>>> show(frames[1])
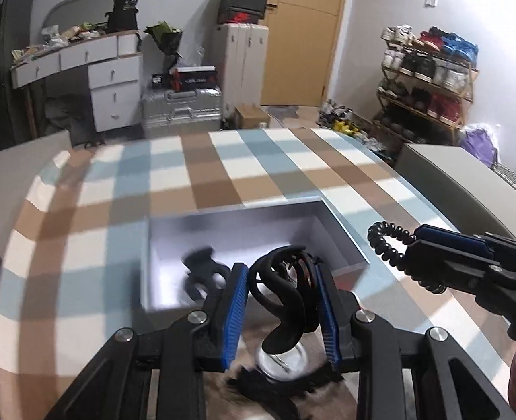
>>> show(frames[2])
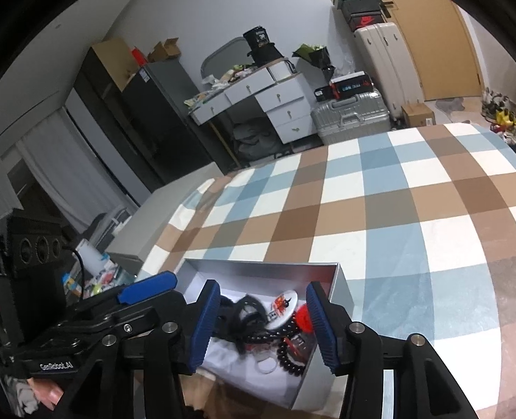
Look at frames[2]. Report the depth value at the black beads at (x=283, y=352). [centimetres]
14.9 centimeters.

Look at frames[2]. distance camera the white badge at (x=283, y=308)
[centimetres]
16.7 centimeters.

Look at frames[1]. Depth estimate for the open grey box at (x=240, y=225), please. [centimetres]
24.9 centimeters.

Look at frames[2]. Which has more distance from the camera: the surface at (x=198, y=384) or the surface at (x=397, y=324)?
The surface at (x=198, y=384).

